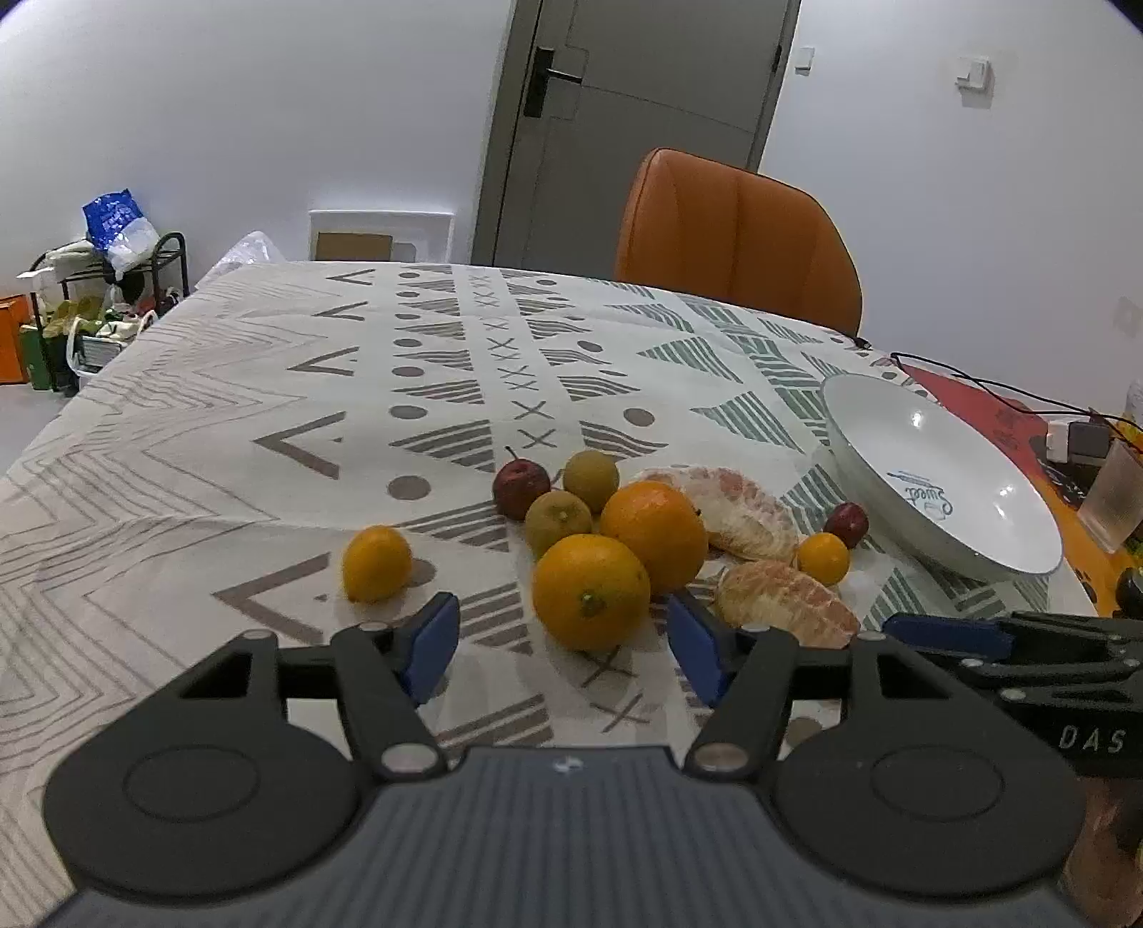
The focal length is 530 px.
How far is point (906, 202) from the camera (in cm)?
95.3
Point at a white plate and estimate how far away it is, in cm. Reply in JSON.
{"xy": [946, 491], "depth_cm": 31.7}
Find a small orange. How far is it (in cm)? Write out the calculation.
Pixel: (649, 517)
Edges: (621, 488), (695, 575)
Size in pixels = √((695 − 621)² + (575 − 488)²) = 114 px
True size ≈ 4.4 cm
Distance from the camera = focal length × true size / size in pixels = 530 × 4.4 / 114 = 20.5 cm
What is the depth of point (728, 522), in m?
0.232
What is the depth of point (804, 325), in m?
0.561
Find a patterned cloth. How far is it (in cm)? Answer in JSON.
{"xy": [192, 500], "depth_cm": 18.5}
